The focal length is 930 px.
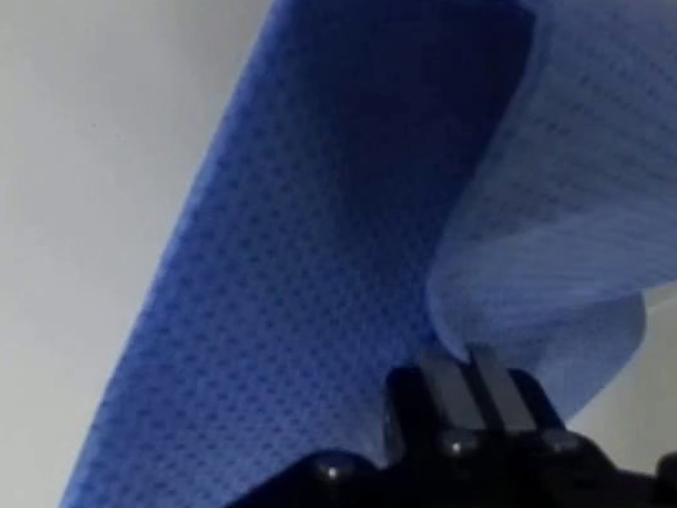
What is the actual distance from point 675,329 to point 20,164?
292mm

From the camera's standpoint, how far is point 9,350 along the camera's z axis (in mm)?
247

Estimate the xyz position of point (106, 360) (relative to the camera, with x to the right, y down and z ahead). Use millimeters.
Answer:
(-67, 31, 264)

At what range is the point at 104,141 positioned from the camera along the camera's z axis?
0.244 m

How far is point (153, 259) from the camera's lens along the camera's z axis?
0.859 ft

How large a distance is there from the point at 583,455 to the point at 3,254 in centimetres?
16.5

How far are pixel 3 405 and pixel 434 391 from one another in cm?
14.8

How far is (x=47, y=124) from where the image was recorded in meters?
0.234

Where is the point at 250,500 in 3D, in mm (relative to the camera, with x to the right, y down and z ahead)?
(-11, 30, 113)

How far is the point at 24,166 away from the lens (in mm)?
235

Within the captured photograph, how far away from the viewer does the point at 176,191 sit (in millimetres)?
259

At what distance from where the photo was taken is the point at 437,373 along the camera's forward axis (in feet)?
0.511

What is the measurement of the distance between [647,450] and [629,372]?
0.052 m

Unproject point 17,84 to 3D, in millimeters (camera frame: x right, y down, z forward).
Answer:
(-79, -41, 228)

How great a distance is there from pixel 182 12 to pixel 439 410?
0.473 ft

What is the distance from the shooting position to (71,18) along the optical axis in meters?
0.230

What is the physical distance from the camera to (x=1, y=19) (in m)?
0.221
